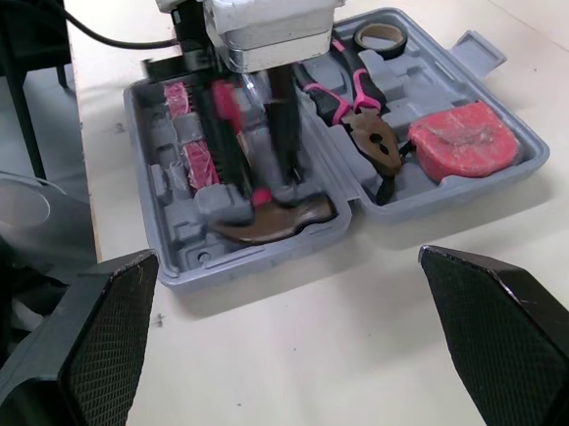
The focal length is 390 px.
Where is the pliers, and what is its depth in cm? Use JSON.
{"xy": [372, 140], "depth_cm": 26.4}
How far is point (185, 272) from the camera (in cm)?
21.9
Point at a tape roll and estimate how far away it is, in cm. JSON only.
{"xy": [380, 34], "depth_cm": 33.5}
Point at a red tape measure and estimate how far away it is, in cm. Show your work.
Location: (462, 140)
Edges: (417, 157), (511, 130)
Span in pixels = √((511 − 417)² + (157 − 130)²) = 98 px
Physical span ≈ 6.0 cm
Depth = focal length × physical span ÷ span in pixels = 390 × 6.0 ÷ 98 = 23.9 cm
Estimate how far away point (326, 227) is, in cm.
22.3
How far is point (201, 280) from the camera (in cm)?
21.7
